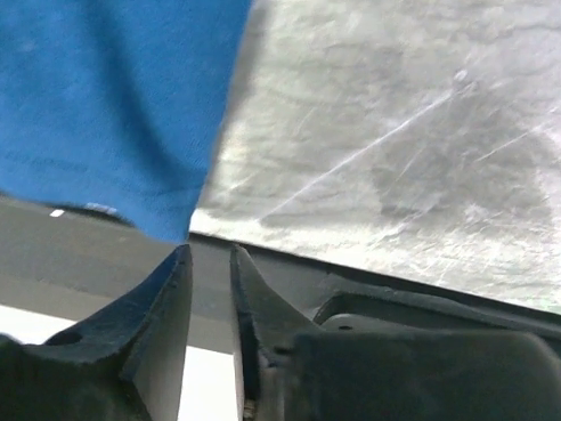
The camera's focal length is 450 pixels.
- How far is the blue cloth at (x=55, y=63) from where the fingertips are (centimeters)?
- 7.5 cm
